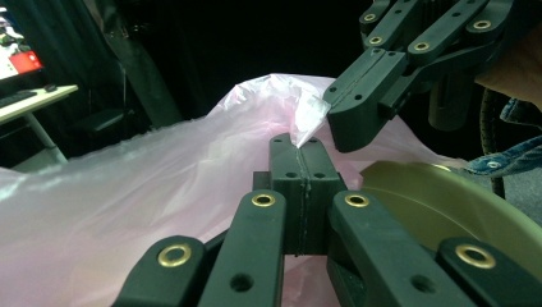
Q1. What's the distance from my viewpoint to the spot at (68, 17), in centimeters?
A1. Around 199 cm

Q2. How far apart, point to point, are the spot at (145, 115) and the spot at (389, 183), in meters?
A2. Around 2.50 m

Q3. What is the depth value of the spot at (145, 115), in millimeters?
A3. Around 2404 mm

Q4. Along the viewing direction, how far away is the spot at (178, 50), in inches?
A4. Around 52 in

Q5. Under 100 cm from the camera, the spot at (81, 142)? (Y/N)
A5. N

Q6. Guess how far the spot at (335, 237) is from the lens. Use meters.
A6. Around 0.08 m

